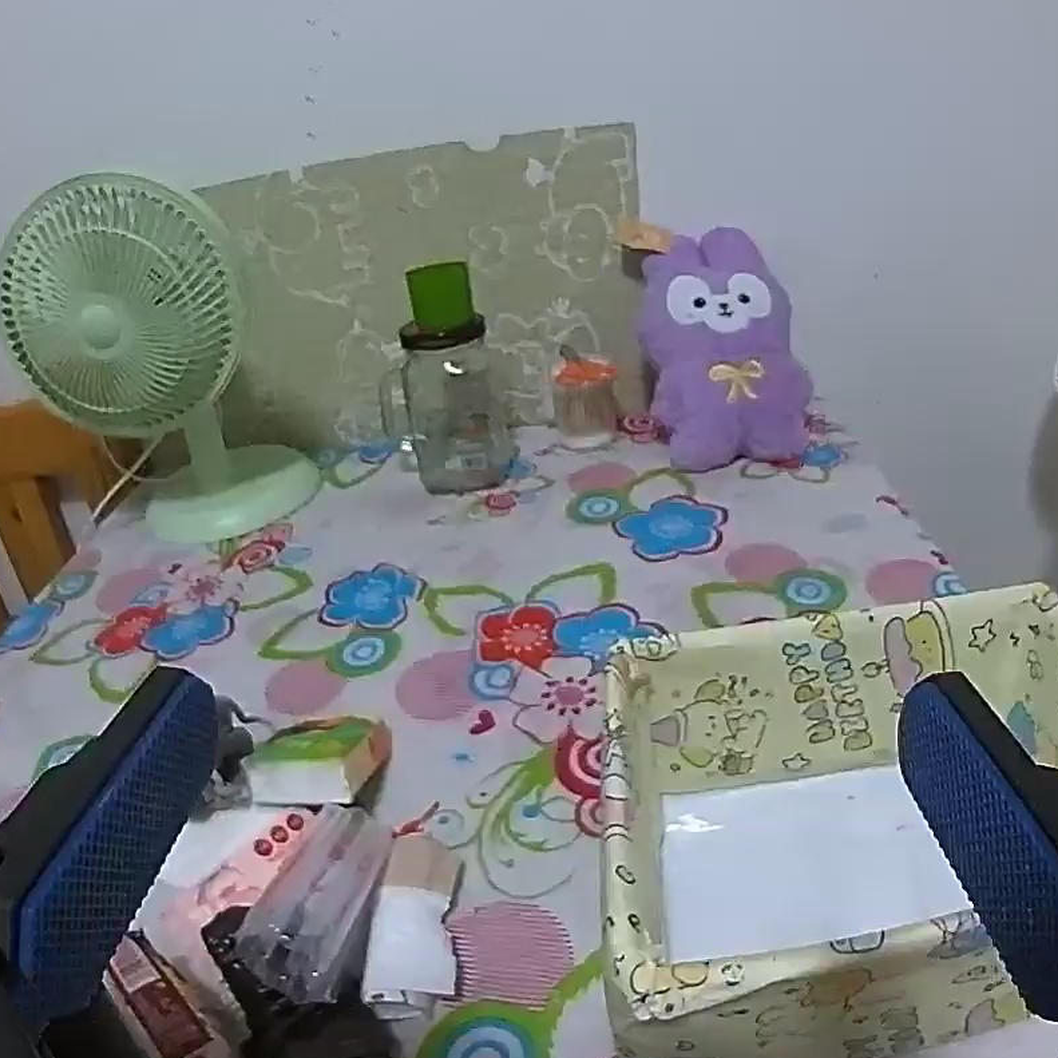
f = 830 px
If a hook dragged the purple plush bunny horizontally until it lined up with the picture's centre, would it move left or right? Left.
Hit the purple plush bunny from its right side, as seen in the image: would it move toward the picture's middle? Yes.
